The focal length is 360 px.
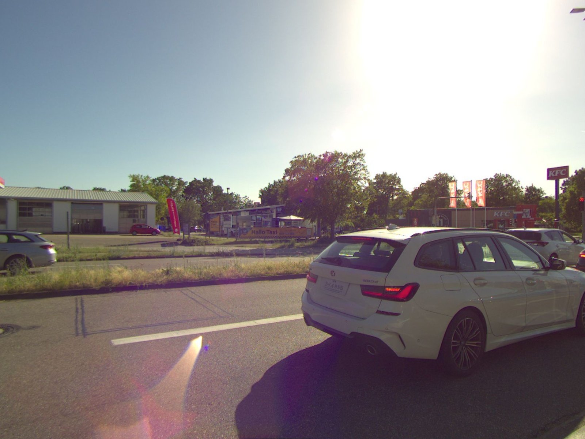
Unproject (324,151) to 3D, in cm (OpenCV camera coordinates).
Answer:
(295, -601, 3307)

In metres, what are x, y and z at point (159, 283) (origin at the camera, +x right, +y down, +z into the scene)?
(-3.02, 1.39, 8.11)

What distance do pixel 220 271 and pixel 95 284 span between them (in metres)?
2.88

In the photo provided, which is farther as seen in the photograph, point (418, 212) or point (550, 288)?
point (418, 212)

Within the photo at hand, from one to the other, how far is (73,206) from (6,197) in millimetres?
7505

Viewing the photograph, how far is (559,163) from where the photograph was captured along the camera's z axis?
80218 mm

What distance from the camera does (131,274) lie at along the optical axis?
8.15 meters

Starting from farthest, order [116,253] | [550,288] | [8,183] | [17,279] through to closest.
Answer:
[8,183], [116,253], [17,279], [550,288]

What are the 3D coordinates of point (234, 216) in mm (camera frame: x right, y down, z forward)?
(-8272, -402, 51254)

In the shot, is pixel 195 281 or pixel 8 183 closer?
pixel 195 281

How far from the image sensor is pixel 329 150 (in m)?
32.9

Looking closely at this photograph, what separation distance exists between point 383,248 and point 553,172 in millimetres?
96854

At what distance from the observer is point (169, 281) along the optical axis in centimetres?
826

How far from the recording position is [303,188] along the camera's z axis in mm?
30809

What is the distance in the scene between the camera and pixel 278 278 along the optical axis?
953 centimetres

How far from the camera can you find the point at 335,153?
31528mm

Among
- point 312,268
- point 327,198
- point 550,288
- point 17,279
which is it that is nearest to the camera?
point 312,268

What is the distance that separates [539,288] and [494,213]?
79.6 m

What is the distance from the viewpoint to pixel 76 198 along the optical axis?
48.9m

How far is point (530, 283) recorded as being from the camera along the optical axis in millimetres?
4386

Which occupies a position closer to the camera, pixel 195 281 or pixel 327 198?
pixel 195 281

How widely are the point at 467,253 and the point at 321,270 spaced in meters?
1.61

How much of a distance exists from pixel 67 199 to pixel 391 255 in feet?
181
